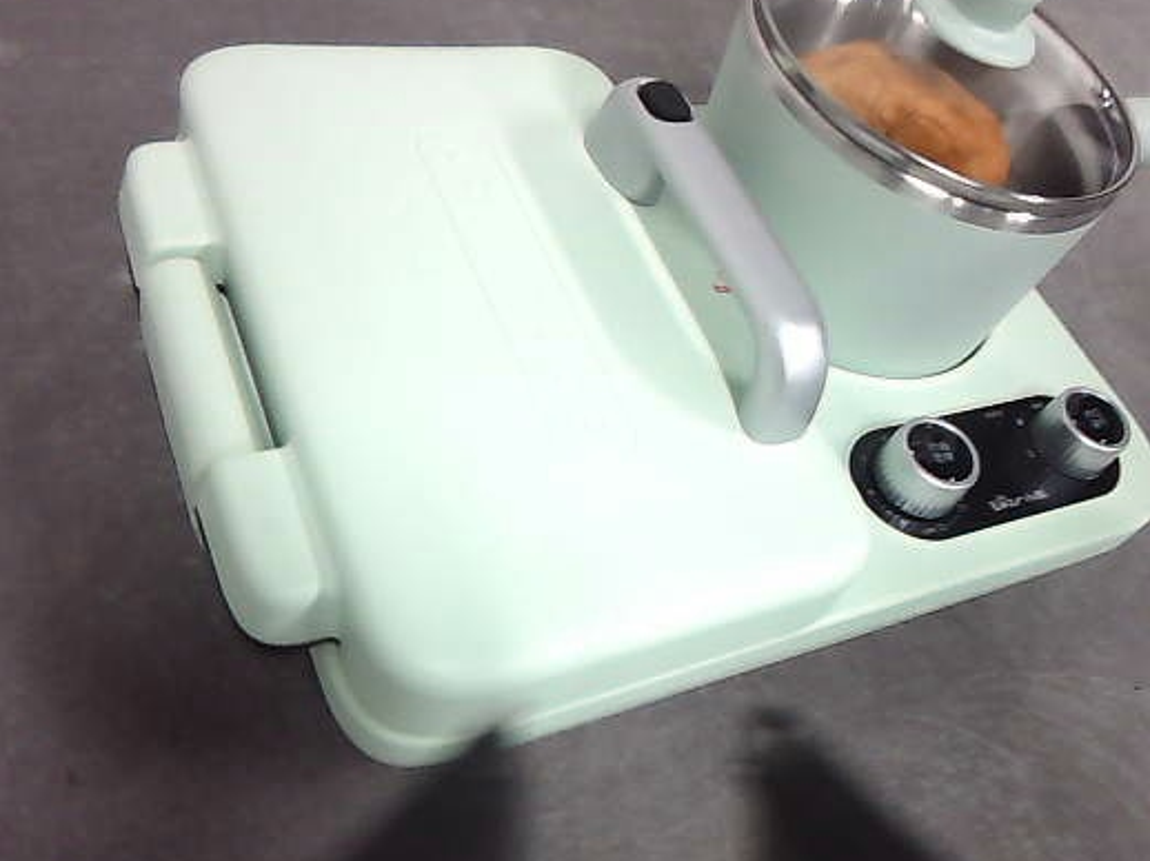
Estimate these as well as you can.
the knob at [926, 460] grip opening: 3.7 cm
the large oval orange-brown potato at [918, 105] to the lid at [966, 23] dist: 3.1 cm
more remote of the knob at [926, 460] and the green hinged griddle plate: the knob
